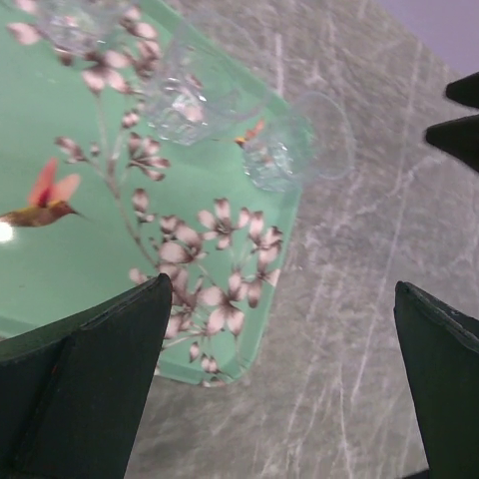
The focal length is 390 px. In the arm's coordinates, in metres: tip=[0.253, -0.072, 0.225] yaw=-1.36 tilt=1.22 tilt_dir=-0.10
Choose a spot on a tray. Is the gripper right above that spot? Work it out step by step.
Tray: pixel (46, 271)
Going straight down, the gripper lands at: (116, 308)
Offset right in the image ~ -0.052 m
Offset up in the image ~ 0.023 m
Image right, in the arm's axes = (cos(yaw), sin(yaw)) = (cos(-1.36), sin(-1.36)) = (0.209, -0.978)
Image up, in the arm's axes = (-sin(yaw), cos(yaw)) = (0.978, 0.209)
Move = offset right * image right + offset up * image up = -0.052 * (0.209, -0.978) + 0.023 * (0.978, 0.209) = (0.012, 0.056) m
Goal = tip + move = (0.253, -0.072) + (0.012, 0.056) = (0.265, -0.016) m
Length of the move = sqrt(0.012**2 + 0.056**2) = 0.057 m
Lined up (within 0.02 m)? 0.057 >= 0.02, so no
